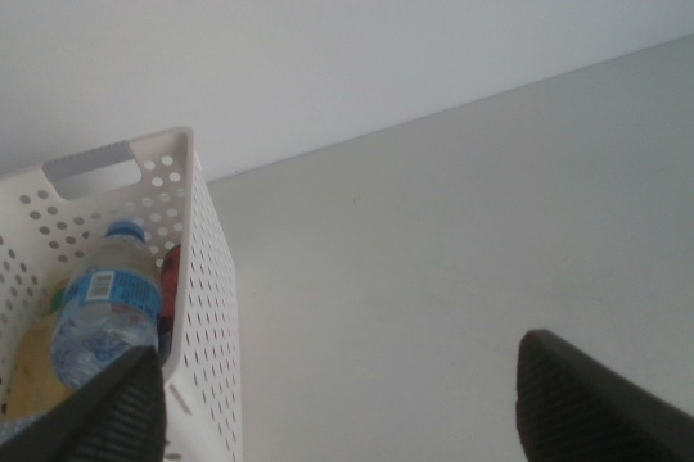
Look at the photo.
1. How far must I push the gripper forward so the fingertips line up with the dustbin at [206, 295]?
0.236m.
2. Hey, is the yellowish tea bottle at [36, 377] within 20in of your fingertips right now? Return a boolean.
True
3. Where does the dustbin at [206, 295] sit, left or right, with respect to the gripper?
Left.
